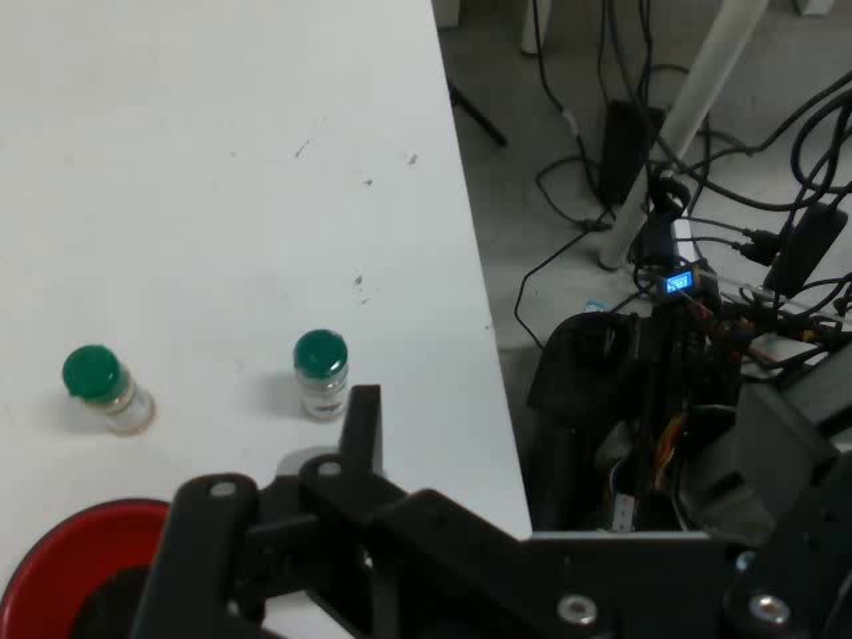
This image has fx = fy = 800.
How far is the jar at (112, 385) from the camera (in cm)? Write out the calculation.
True size ~ 3.7 cm
Edges: (89, 409), (127, 371)
Size in pixels = sqrt((127 - 89)**2 + (409 - 371)**2) = 54 px
Distance from the camera = focal length * true size / size in pixels = 800 * 3.7 / 54 = 54.8 cm
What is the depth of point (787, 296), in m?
0.927
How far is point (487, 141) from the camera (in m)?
1.441
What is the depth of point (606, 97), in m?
1.484
